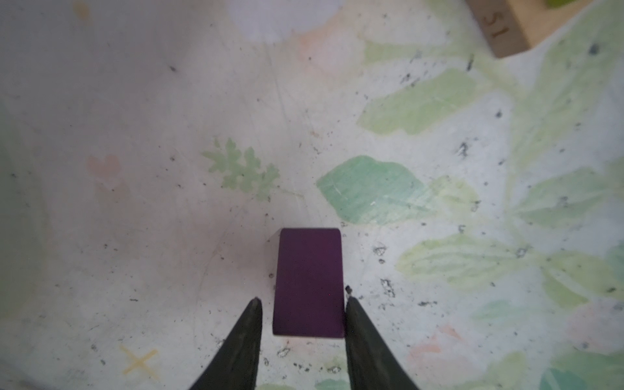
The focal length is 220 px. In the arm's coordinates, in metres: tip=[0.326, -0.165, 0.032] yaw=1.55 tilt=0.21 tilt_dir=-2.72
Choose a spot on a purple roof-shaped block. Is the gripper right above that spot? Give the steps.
Purple roof-shaped block: at (309, 280)
Spot straight below the gripper: (302, 314)
Error right in the image ≈ 0.003 m
Error up in the image ≈ 0.015 m
Image right, in the arm's axes = (cos(yaw), sin(yaw)) = (cos(1.55), sin(1.55)) = (0.021, 1.000)
Image up, in the arm's axes = (-sin(yaw), cos(yaw)) = (-1.000, 0.021)
Move = error right · image right + error up · image up = 0.003 · (0.021, 1.000) + 0.015 · (-1.000, 0.021) = (-0.015, 0.003) m
Goal = tip + move = (0.326, -0.165) + (-0.015, 0.003) = (0.311, -0.162) m
Length of the move = √((-0.015)² + 0.003²) = 0.015 m
Lined up (within 0.02 m)? 0.015 < 0.02, so yes
